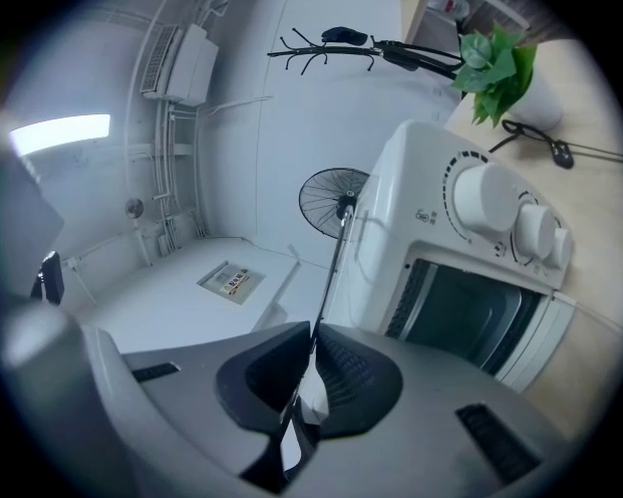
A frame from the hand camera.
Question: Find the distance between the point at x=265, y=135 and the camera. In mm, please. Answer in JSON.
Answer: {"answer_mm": 1361}

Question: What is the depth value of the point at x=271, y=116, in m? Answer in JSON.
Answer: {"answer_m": 1.259}

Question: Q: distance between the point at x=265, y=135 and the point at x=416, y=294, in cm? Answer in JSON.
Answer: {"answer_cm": 186.1}

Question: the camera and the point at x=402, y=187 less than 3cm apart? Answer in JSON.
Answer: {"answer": false}

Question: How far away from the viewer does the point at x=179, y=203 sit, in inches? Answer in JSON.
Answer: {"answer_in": 61.2}

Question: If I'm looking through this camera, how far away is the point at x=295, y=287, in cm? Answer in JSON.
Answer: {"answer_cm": 150.5}

